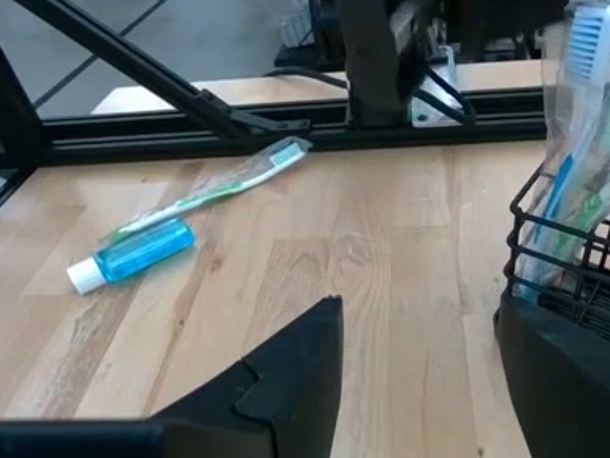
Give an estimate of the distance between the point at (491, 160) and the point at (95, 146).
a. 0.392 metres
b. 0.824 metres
a
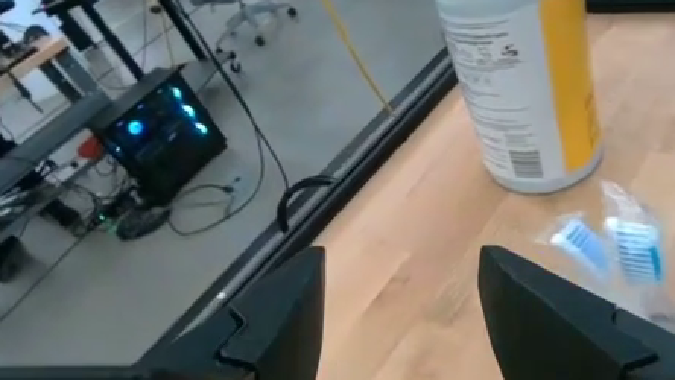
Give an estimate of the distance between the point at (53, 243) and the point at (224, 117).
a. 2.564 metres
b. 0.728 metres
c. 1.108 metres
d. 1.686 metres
c
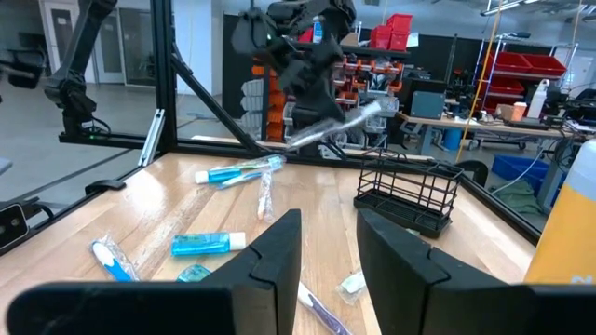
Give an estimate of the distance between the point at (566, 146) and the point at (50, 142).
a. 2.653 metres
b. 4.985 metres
b
